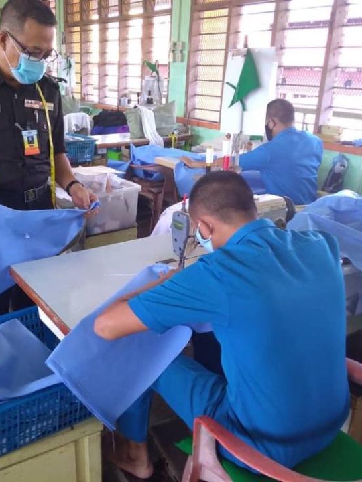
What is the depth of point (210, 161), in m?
2.365
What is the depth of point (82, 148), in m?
4.309
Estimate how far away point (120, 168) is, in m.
4.773
